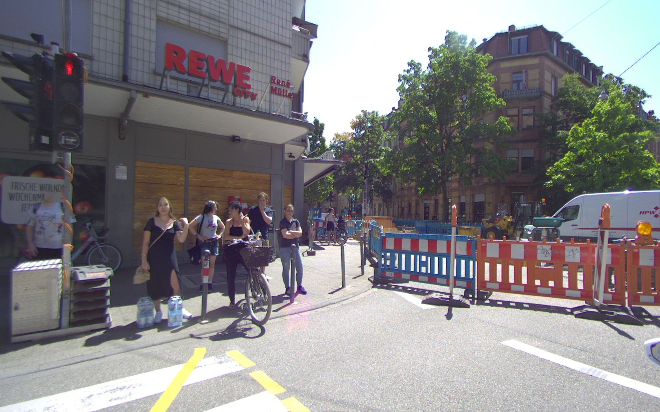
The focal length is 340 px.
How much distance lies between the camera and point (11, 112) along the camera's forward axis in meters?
6.81

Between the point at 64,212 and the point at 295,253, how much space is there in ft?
11.8

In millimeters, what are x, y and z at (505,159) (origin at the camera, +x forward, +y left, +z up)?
(26826, -13748, 3714)

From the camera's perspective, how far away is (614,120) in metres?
21.3

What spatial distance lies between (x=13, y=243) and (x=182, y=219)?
473 cm

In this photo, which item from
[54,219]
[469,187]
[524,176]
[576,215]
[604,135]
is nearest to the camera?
[54,219]

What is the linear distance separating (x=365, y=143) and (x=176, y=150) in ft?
162

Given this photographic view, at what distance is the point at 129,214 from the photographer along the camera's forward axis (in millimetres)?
7950

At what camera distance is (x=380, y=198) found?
63.2 metres

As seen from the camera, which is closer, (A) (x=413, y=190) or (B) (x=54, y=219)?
(B) (x=54, y=219)

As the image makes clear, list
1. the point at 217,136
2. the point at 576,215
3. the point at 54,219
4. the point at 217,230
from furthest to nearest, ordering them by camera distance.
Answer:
the point at 576,215 > the point at 217,136 > the point at 217,230 > the point at 54,219

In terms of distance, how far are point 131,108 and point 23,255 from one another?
3636 millimetres

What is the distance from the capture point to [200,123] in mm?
8534

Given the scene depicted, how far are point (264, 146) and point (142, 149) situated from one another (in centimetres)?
323

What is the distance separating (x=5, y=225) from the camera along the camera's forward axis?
22.0ft

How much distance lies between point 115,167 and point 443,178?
100 ft

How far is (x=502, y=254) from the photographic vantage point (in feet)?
21.0

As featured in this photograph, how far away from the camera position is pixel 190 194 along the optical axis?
8853 mm

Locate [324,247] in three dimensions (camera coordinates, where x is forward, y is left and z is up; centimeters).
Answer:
(1294, 30, -144)

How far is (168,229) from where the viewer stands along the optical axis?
472 cm

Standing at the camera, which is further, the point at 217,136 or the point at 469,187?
the point at 469,187

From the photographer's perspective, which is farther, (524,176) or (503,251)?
(524,176)

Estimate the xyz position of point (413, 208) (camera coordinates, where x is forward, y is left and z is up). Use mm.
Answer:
(50148, -11939, -11)
